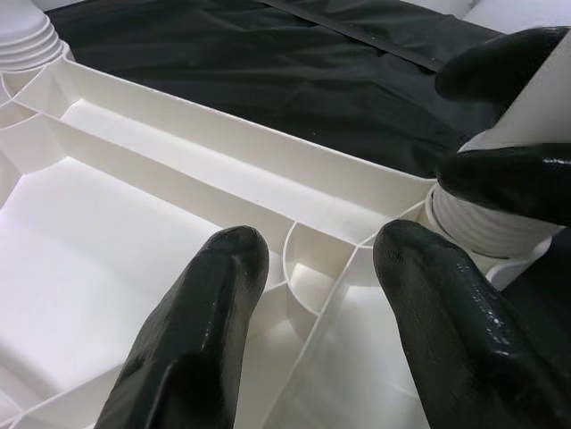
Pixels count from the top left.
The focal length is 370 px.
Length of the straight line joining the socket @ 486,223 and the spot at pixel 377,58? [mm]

320 mm.

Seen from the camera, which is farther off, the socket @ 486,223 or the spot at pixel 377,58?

The spot at pixel 377,58.

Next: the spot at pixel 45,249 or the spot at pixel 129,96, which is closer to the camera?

The spot at pixel 45,249.

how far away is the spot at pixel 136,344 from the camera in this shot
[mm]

64 mm.

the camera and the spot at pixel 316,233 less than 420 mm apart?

Yes.

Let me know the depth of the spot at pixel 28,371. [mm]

156 mm.

